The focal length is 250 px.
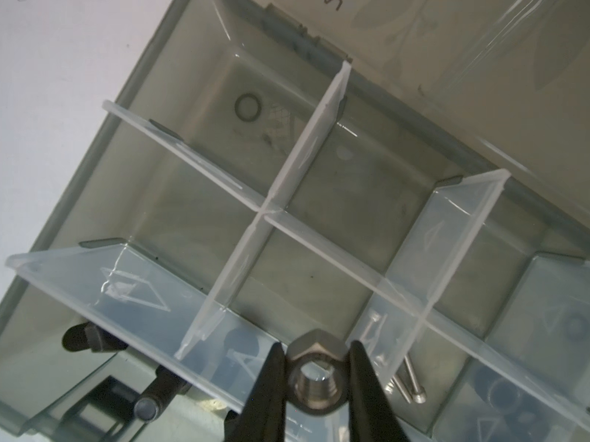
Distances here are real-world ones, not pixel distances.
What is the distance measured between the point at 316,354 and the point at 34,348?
0.483ft

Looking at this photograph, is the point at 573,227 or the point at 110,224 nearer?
the point at 573,227

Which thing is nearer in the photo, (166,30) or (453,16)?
(166,30)

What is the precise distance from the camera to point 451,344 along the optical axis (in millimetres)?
144

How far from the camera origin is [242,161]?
151 mm

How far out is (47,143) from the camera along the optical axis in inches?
6.35

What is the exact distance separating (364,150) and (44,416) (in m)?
0.192

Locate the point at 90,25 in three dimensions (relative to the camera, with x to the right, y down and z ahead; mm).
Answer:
(-120, -109, 157)

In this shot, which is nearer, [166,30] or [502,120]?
[166,30]

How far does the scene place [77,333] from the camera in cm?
14.9

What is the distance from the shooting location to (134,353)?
160mm

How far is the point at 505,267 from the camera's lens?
139 mm

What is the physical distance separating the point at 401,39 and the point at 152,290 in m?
0.187

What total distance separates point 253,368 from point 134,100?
0.399 feet

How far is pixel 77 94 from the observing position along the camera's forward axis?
15.9 centimetres

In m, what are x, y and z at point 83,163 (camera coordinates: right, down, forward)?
(-0.086, -0.022, 0.110)

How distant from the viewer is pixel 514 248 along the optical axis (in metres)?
0.138

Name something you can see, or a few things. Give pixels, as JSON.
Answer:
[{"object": "silver nut", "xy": [315, 378]}]
